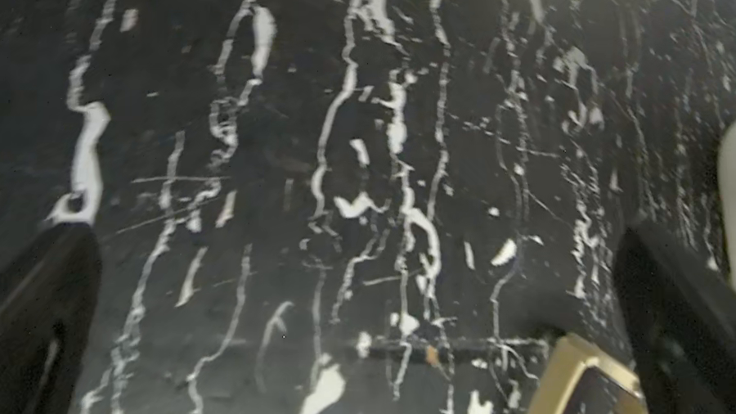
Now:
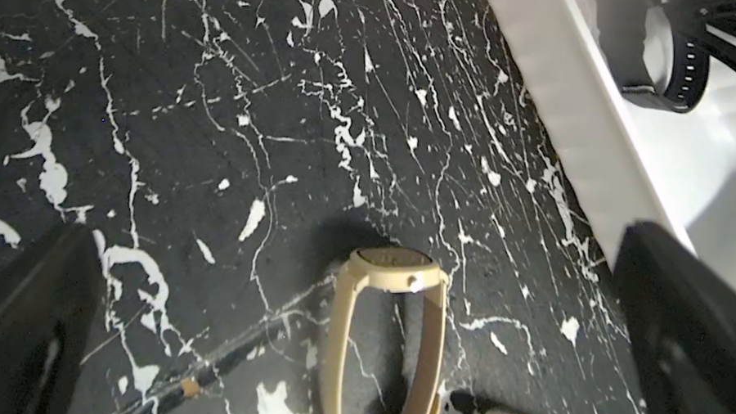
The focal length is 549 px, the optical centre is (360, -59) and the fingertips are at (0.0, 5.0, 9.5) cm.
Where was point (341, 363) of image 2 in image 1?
out of view
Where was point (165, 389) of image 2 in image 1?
[416, 344]
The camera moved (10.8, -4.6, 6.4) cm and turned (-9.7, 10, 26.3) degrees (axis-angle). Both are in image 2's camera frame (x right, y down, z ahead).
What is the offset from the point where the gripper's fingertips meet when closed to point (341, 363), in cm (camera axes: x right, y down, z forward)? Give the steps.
Match in image 1: out of view, so can't triangulate
Depth: about 20.2 cm
Right of the camera: about -0.7 cm
Down from the camera: about 14.6 cm
From the fingertips = (right, down, depth) - fingertips = (-0.7, 14.6, 20.2) - (0.0, 5.0, 9.5) = (-0.7, 9.6, 10.7) cm
Is that point where the fingertips would close? no
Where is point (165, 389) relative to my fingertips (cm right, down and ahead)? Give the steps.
Match in image 1: (416, 344)
Lens distortion: small
Without the rotation = (416, 344) rotated by (9.7, -10, -26.3) degrees = (455, 174)
Disparity in x = 455 - 165 = 290 px
Pixels from centre = 455 - 360 = 95 px
Depth = (focal length * move right - pixels from centre * move ahead) / disparity = (549 * 10.8 - 95 * 6.4) / 290 = (5929.2 - 608) / 290 = 5321.2 / 290 = 18.3 cm
Right of the camera: about -6.5 cm
Down from the camera: about 14.0 cm
From the fingertips = (right, down, depth) - fingertips = (-6.5, 14.0, 18.3) - (0.0, 5.0, 9.5) = (-6.5, 9.0, 8.8) cm
Is that point where the fingertips would close? no
